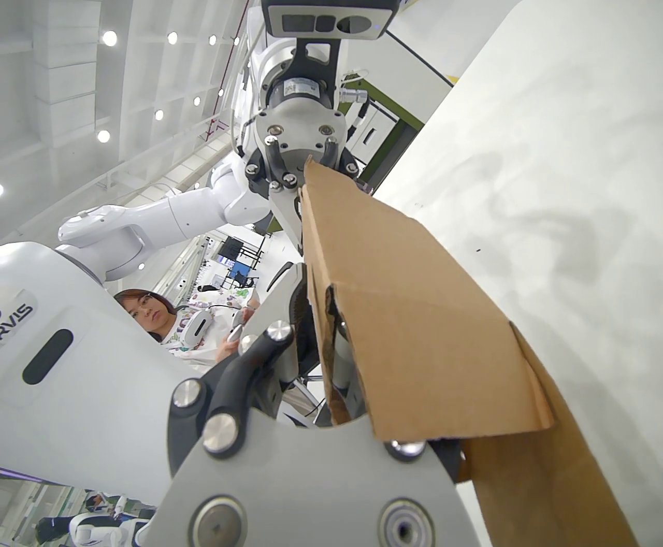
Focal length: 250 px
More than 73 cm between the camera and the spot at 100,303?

no

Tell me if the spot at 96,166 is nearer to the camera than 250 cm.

no

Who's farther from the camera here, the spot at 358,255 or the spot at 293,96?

the spot at 293,96

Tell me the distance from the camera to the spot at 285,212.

17.3 cm

